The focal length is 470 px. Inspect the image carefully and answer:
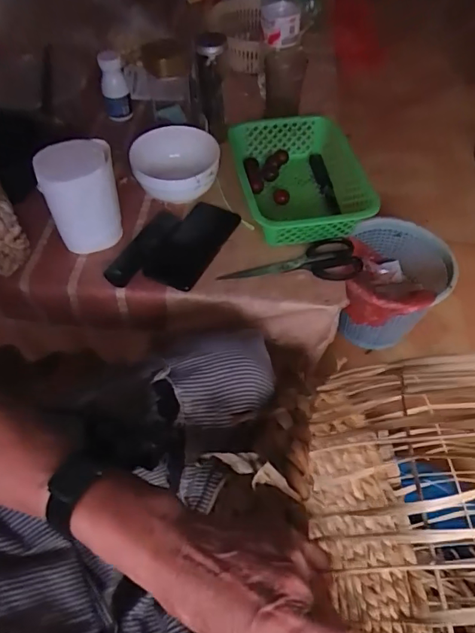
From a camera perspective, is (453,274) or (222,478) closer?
(222,478)

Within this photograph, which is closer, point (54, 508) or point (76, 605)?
point (54, 508)

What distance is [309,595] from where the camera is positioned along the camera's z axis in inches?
12.11

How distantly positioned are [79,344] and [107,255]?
201 millimetres

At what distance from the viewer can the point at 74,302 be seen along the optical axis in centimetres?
66.8

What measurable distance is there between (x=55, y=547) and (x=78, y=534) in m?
0.120

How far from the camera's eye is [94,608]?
1.402ft

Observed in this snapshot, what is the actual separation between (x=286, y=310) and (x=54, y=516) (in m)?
0.396

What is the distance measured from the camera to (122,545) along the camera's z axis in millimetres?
327

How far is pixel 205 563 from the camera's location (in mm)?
316

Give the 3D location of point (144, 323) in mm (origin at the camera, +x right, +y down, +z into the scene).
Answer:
(-137, 10, 695)

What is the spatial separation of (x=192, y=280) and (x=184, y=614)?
423mm

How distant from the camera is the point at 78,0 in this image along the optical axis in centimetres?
107.0

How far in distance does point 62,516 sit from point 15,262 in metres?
0.424

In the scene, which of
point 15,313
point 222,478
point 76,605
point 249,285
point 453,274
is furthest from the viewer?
point 453,274

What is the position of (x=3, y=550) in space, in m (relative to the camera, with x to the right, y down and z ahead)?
(-0.198, 0.199, 0.401)

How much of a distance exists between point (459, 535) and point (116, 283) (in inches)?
26.36

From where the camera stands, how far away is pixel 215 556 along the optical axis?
31.9 centimetres

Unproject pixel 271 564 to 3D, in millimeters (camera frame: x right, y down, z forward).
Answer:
(23, 165, 315)

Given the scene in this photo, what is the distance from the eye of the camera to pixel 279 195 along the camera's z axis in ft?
2.367

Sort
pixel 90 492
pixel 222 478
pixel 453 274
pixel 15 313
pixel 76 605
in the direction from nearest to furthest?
pixel 90 492
pixel 76 605
pixel 222 478
pixel 15 313
pixel 453 274

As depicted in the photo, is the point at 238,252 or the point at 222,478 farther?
the point at 238,252

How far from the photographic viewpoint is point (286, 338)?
0.682m
